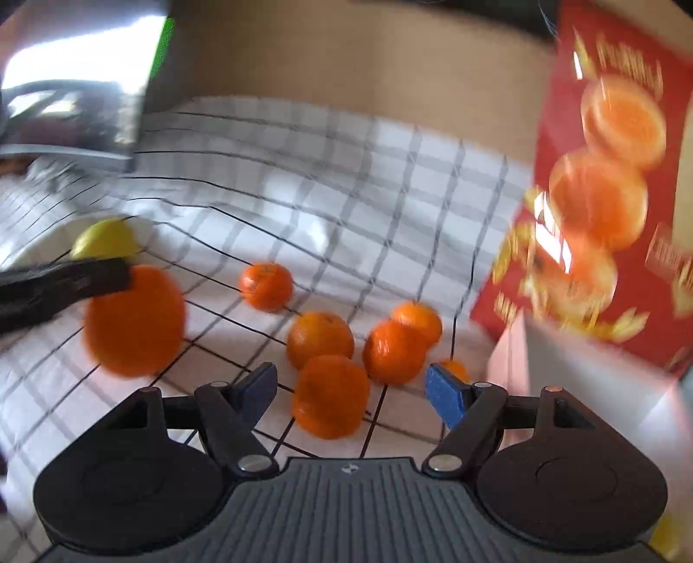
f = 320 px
3 cm wide hole, the small orange located at 265,284 pass or not
Answer:
nope
Between the tall red snack bag located at 595,253 and the small orange located at 265,284, what's the distance (centimetres)?
Answer:
26.4 cm
what's the real distance the smaller orange located at 318,333 to the little orange located at 133,329
I need it in centimetres.
Answer:
11.8 cm
